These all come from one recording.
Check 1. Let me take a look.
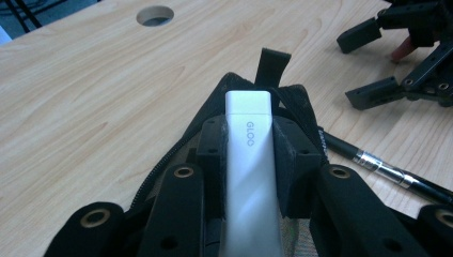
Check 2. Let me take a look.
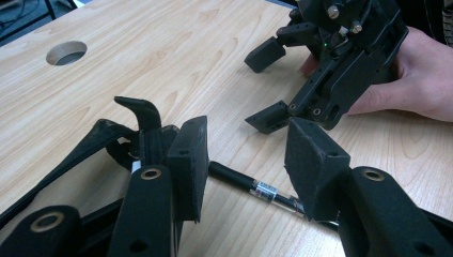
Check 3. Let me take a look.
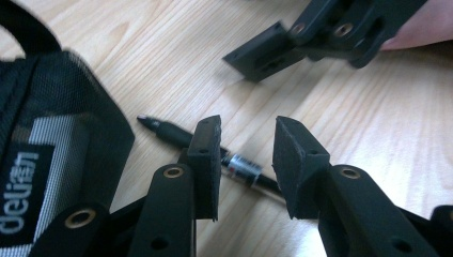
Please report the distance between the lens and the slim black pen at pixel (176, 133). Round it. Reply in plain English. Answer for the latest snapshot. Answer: The z-distance from the camera to the slim black pen at pixel (176, 133) is 0.12 meters.
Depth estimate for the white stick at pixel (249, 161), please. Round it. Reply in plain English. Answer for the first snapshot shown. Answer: Looking through the camera, the white stick at pixel (249, 161) is about 0.10 meters away.
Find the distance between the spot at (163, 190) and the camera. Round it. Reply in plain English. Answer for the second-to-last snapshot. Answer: The distance between the lens and the spot at (163, 190) is 0.06 meters.
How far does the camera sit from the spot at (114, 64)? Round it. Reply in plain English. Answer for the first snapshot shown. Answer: The image puts the spot at (114, 64) at a depth of 0.26 meters.
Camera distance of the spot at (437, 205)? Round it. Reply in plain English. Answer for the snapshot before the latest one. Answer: Relative to the camera, the spot at (437, 205) sits at a depth of 0.18 meters.
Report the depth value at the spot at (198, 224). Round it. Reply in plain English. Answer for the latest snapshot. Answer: The depth of the spot at (198, 224) is 0.11 meters.
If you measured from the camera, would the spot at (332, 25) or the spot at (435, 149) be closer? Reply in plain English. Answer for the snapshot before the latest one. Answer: Looking at the spot at (332, 25) and the spot at (435, 149), the camera sits closer to the spot at (332, 25).
